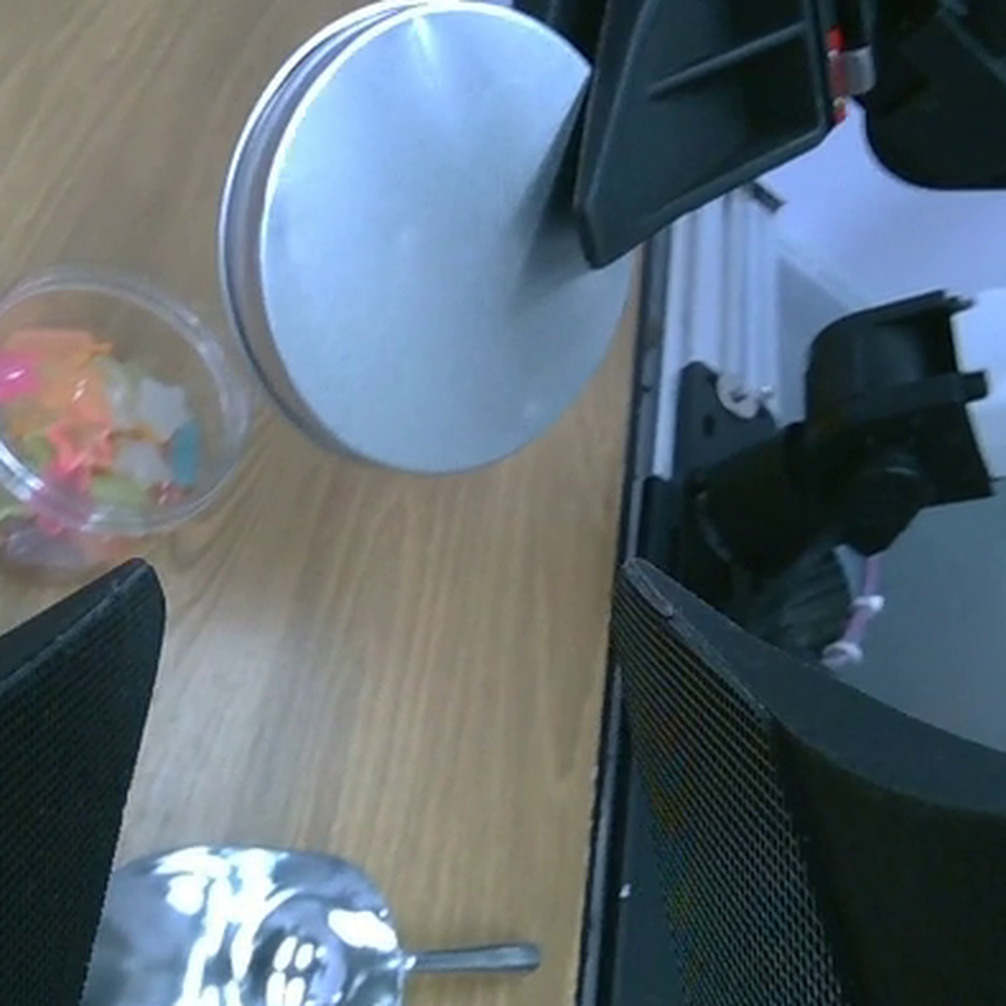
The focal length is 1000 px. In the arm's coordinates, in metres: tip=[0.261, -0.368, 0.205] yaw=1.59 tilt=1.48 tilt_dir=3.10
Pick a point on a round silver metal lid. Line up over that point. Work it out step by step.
Round silver metal lid: at (421, 309)
Spot straight below the gripper: (53, 832)
Offset right in the picture ≈ 0.001 m
Offset up in the picture ≈ 0.048 m
Picture right, in the arm's axes = (cos(yaw), sin(yaw)) = (cos(1.59), sin(1.59)) = (-0.019, 1.000)
Picture up, in the arm's axes = (-sin(yaw), cos(yaw)) = (-1.000, -0.019)
Move = offset right × picture right + offset up × picture up = 0.001 × (-0.019, 1.000) + 0.048 × (-1.000, -0.019) = (-0.048, 0.000) m
Goal = tip + move = (0.261, -0.368) + (-0.048, 0.000) = (0.213, -0.368) m
Length of the move = √((-0.048)² + 0.000²) = 0.048 m
Already lined up (within 0.02 m)? 0.048 ≥ 0.02, so no
